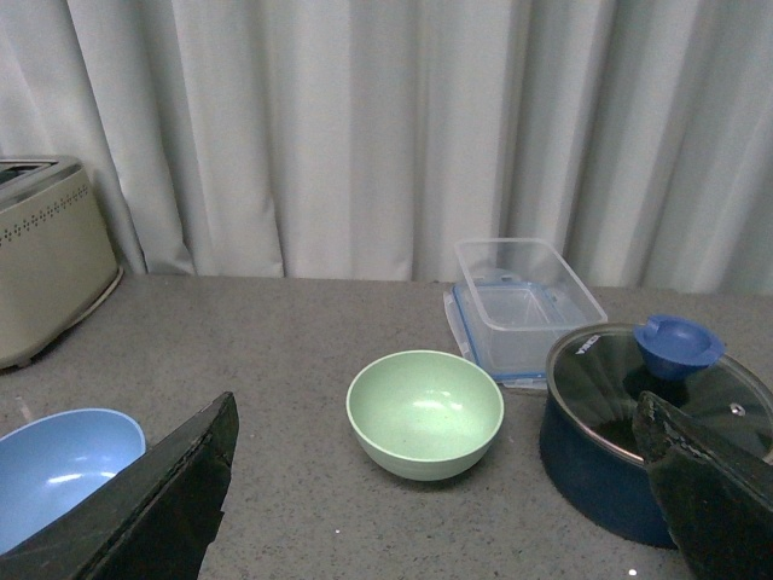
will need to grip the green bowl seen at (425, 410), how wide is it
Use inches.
5.0 inches
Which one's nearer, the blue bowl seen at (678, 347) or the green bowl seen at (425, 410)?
The blue bowl
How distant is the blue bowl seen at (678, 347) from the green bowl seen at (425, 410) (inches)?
8.7 inches
